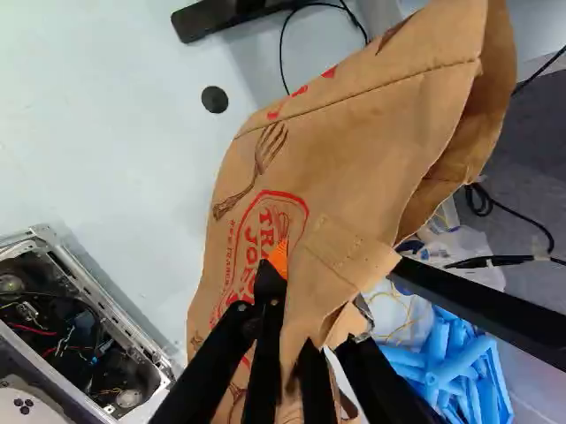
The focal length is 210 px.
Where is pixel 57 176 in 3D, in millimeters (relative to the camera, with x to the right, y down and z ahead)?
(-577, -111, 505)

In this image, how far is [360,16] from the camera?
2.417 ft

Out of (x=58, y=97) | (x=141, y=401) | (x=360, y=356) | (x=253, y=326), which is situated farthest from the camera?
(x=141, y=401)

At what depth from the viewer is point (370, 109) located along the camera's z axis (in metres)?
0.107

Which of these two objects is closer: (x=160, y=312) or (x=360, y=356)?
(x=360, y=356)

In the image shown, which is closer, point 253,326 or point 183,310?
point 253,326

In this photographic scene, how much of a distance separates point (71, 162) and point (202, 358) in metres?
0.686

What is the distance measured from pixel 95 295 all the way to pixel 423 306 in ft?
4.388

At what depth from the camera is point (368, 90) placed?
10.6cm

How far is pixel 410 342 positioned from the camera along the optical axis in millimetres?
1099

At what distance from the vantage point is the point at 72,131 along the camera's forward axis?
0.502m

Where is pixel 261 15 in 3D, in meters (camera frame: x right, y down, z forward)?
(-0.088, -0.600, 0.603)

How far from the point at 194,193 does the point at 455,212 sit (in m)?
0.999

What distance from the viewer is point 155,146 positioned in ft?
1.878

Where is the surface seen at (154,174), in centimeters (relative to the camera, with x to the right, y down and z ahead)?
(-37.9, -12.9, 58.1)

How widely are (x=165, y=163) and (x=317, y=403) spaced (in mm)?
664

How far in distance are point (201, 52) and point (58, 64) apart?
334mm

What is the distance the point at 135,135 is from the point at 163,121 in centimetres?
7.9

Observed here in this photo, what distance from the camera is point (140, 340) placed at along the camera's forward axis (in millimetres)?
580

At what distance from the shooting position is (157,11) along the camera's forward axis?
526 millimetres

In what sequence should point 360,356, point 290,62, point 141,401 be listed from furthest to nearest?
point 290,62, point 141,401, point 360,356

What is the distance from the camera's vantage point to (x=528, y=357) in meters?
0.938
